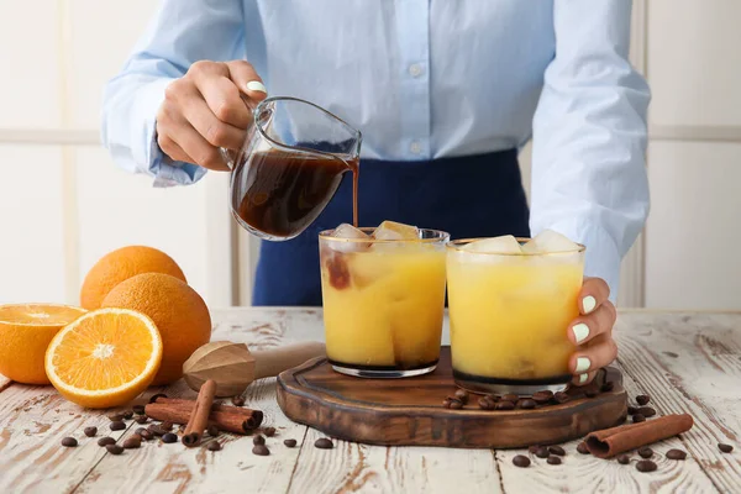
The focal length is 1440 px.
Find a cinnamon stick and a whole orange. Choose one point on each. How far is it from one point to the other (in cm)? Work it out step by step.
Cinnamon stick: pixel (214, 416), depth ≈ 91.3 cm
Whole orange: pixel (167, 316), depth ≈ 99.8 cm
Offset across the image ≈ 7.2 cm
Depth offset = 99.8 − 91.3 = 8.5 cm
Distance = √(offset across the image² + depth offset²) = √(7.2² + 8.5²) = 11.1 cm
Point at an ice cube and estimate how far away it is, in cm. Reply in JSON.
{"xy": [550, 243], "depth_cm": 92.6}
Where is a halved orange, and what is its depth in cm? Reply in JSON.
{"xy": [104, 357], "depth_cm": 96.8}
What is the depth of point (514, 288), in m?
0.91
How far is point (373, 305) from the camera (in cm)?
95.5
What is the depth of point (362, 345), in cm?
96.5
